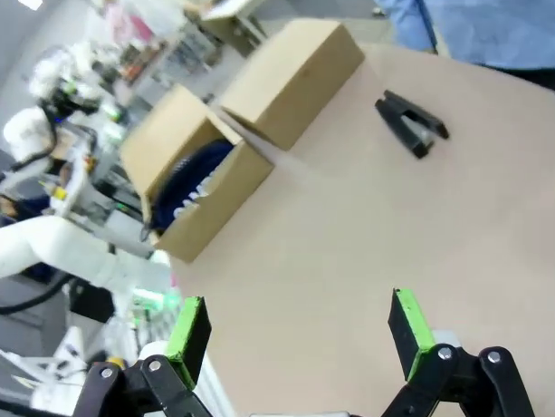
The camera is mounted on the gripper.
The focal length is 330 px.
Along the camera's viewing axis, how much farther is pixel (74, 360) than the shorter closed cardboard box at (292, 78)?
roughly 27.7 cm
Estimate the true distance between pixel (533, 176) and the shorter closed cardboard box at (292, 78).
roughly 38.9 cm
Relative to the camera, is pixel (123, 229) nearer than pixel (200, 277)?
no
